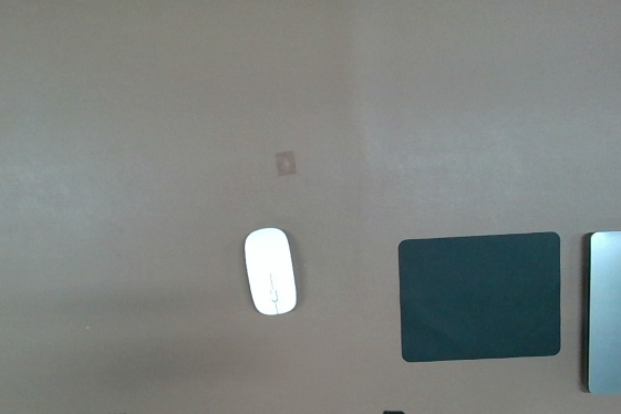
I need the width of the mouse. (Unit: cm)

5.6

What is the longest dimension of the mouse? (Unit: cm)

11.0

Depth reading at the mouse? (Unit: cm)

54.4

